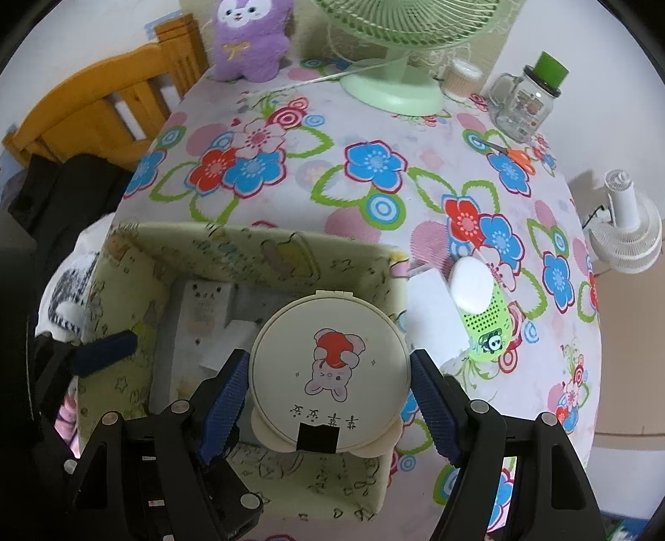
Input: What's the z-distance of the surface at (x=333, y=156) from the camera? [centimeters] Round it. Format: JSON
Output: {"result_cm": 29}
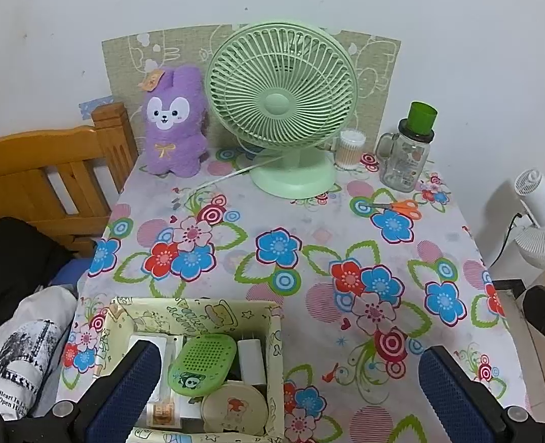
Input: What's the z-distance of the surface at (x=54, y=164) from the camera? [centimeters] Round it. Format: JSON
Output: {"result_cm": 65}
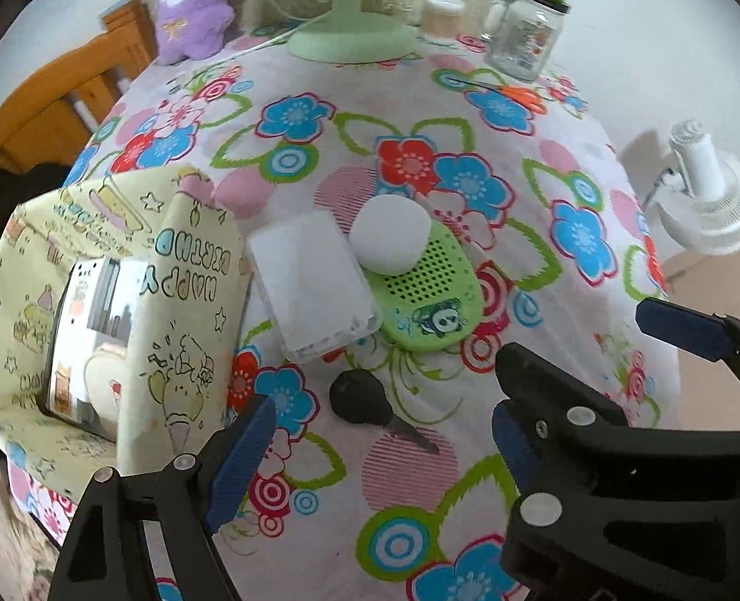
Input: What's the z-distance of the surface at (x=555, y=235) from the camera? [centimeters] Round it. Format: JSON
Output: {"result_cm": 23}
